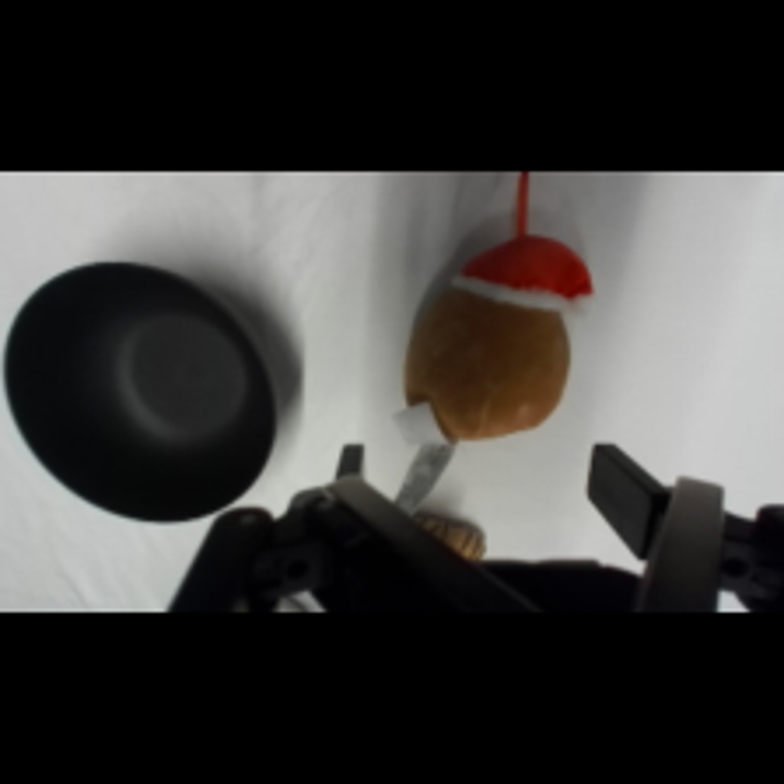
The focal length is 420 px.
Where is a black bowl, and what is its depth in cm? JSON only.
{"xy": [134, 386], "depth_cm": 32.4}
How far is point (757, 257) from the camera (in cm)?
28.1
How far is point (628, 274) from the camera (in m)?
0.289
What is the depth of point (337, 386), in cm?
32.4
